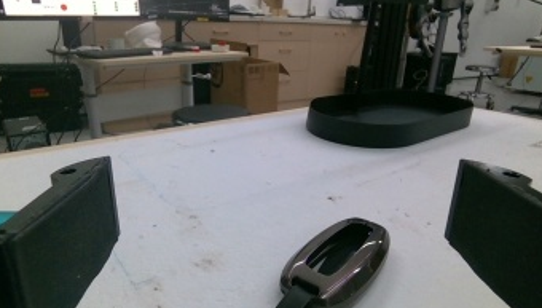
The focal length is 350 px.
**Question:** Tell me the distance from the camera to the key fob at (335, 265). A rough figure will do.
**Answer:** Somewhere near 18 cm.

**Question:** Estimate the camera's range to the point at (459, 147). A rough figure will do.
**Answer:** About 44 cm from the camera.

**Question:** Give me the depth of the point at (434, 85). A rough figure will do.
**Answer:** Estimated at 352 cm.

